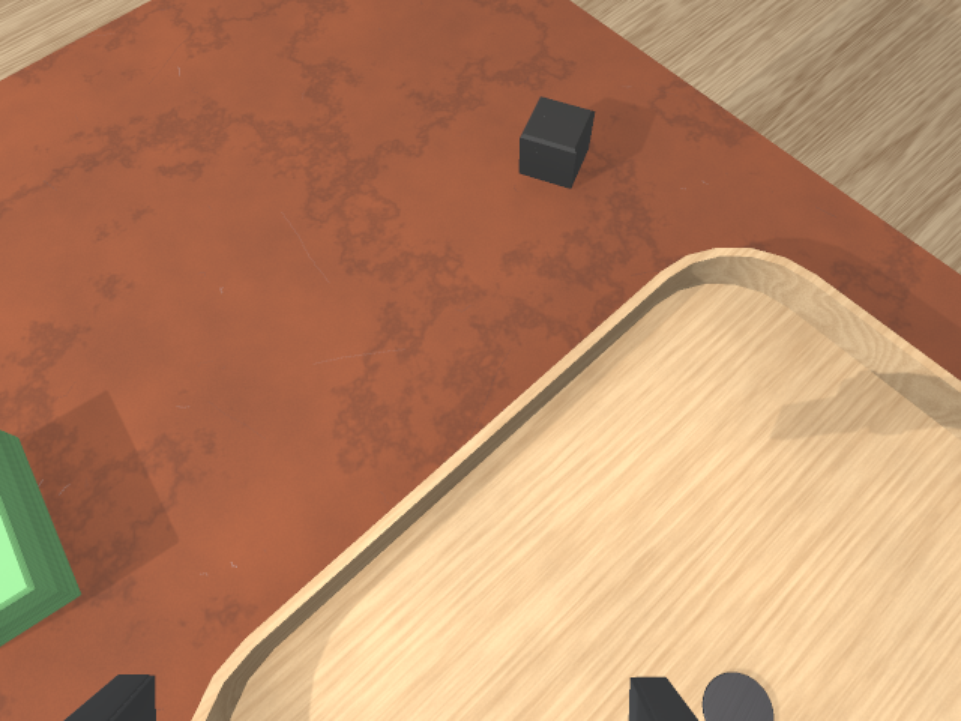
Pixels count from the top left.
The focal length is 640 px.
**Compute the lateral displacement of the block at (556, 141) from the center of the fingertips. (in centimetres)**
5.1 cm right

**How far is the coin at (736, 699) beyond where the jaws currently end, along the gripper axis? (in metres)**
0.091 m

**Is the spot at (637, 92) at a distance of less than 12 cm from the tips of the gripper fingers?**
no

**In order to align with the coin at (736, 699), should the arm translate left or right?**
right

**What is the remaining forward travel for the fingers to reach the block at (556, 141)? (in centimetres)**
17.5 cm

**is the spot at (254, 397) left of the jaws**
yes

